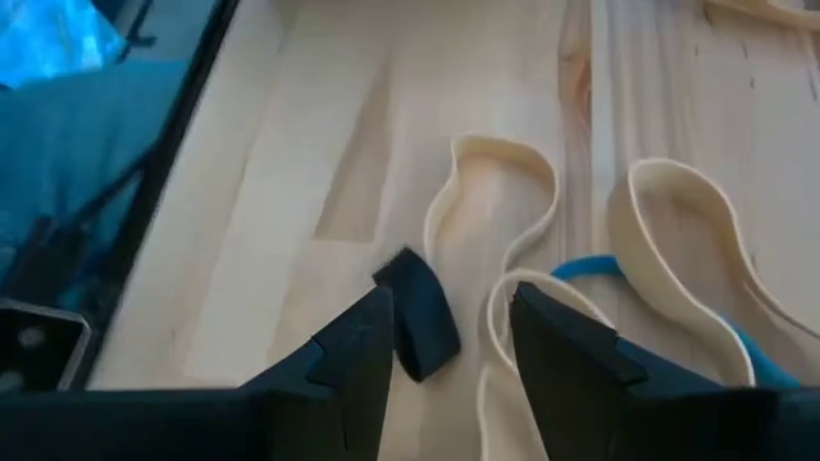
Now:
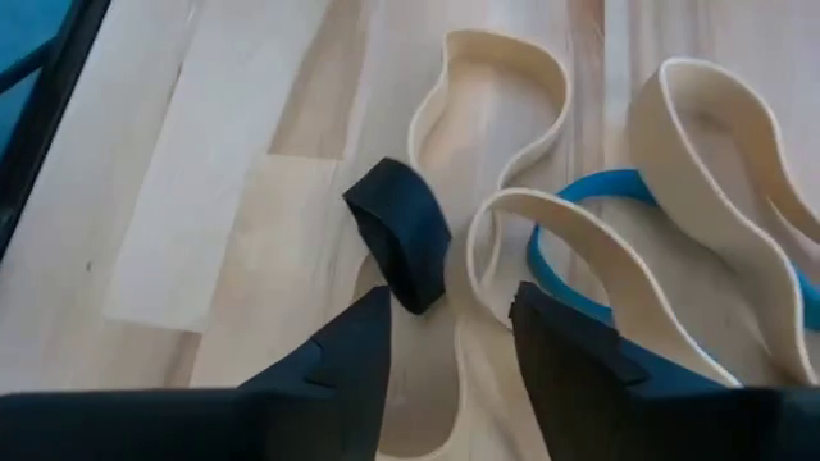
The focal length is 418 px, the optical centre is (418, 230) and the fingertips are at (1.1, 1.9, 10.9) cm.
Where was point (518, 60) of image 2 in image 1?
[517, 160]
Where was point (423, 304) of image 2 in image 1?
[427, 371]
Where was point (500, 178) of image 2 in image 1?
[500, 263]
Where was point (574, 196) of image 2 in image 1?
[565, 275]
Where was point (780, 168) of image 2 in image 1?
[737, 245]
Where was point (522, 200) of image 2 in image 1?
[524, 277]
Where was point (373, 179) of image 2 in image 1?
[395, 264]
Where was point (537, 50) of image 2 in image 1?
[532, 152]
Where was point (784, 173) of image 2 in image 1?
[739, 249]
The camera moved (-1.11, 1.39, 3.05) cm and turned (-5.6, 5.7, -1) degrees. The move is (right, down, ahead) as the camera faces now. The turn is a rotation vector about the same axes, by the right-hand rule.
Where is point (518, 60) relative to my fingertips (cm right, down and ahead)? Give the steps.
In image 1: (517, 160)
Lens distortion: small
With the camera's turn undone = (517, 160) rotated by (5.6, -5.7, 1) degrees = (477, 120)
Shift in y = 120 - 60 = 60 px
Pixels from centre = 120 - 230 = -110 px
Depth = (focal length * move down - pixels from centre * move ahead) / shift = (418 * 1.39 - (-110) * 3.05) / 60 = (581.02 - (-335.5)) / 60 = 916.52 / 60 = 15.3 cm
Right of the camera = (x - centre x) * depth / focal length = (518 - 418) * 15.3 / 418 = 3.7 cm
Down from the camera = (y - centre y) * depth / focal length = (60 - 230) * 15.3 / 418 = -6.2 cm
Offset = (right, down, depth) - fingertips = (3.7, -6.2, 15.3) - (1.1, 1.9, 10.9) = (2.6, -8.1, 4.4) cm
Between the fingers? no
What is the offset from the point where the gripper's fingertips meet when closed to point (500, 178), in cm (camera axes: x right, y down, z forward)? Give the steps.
In image 1: (500, 263)
Lens distortion: small
With the camera's turn undone = (500, 263) rotated by (5.6, -5.7, 1) degrees = (457, 223)
Shift in y = 223 - 178 = 45 px
Pixels from centre = 223 - 230 = -7 px
Depth = (focal length * move down - pixels from centre * move ahead) / shift = (418 * 1.39 - (-7) * 3.05) / 45 = (581.02 - (-21.35)) / 45 = 602.37 / 45 = 13.4 cm
Right of the camera = (x - centre x) * depth / focal length = (500 - 418) * 13.4 / 418 = 2.6 cm
Down from the camera = (y - centre y) * depth / focal length = (178 - 230) * 13.4 / 418 = -1.7 cm
Offset = (right, down, depth) - fingertips = (2.6, -1.7, 13.4) - (1.1, 1.9, 10.9) = (1.5, -3.6, 2.5) cm
Between the fingers? no
